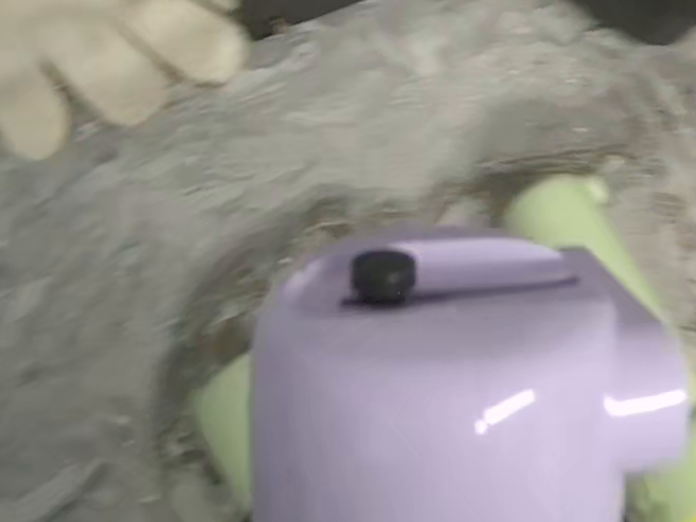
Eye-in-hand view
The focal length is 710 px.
Depth to the lilac flashlight @ <432, 475>, please. (in centimeters) Use a full sentence.
In this image, the depth of the lilac flashlight @ <432, 475> is roughly 6.3 centimetres.

How far does the camera sit from the small black nub @ <379, 274>? (in centimeters) Use a full sentence.
Looking through the camera, the small black nub @ <379, 274> is about 7.0 centimetres away.

How far away from the viewer does the spot at pixel <175, 48> sit? (in centimeters) Use a full sentence.
From where the picture was taken, the spot at pixel <175, 48> is about 29.8 centimetres away.

How far back from the lens is the spot at pixel <304, 474>? (in centimeters) Use a full sentence.
The camera is separated from the spot at pixel <304, 474> by 6.7 centimetres.

In the actual world, the spot at pixel <171, 470> is how far from the lilac flashlight @ <432, 475>? (in centimeters) Use a full sentence.
The estimated distance from the lilac flashlight @ <432, 475> to the spot at pixel <171, 470> is 21.1 centimetres.

What depth does the camera see the spot at pixel <89, 249> at? (in centimeters) Use a full sentence.
Judging by eye, the spot at pixel <89, 249> is 28.2 centimetres from the camera.

quick q: the spot at pixel <171, 470> farther from cam than the spot at pixel <445, 51>?
No

The spot at pixel <483, 0> closer than 10 centimetres to the lens?
No

